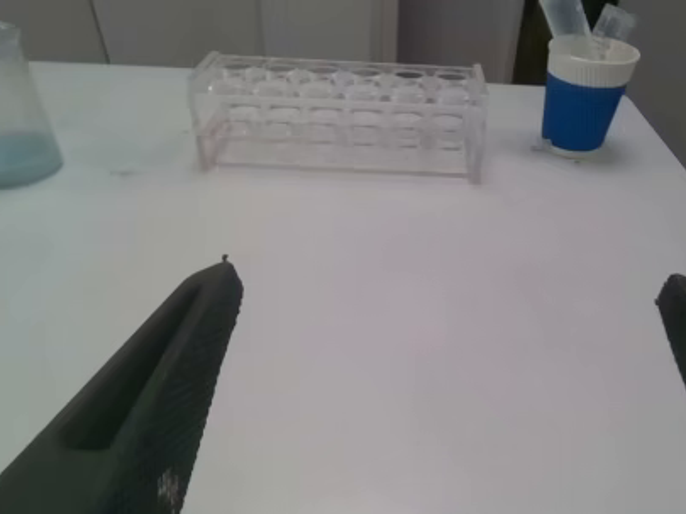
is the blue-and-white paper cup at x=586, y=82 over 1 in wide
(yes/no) Yes
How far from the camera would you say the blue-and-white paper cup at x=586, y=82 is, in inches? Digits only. 18.2
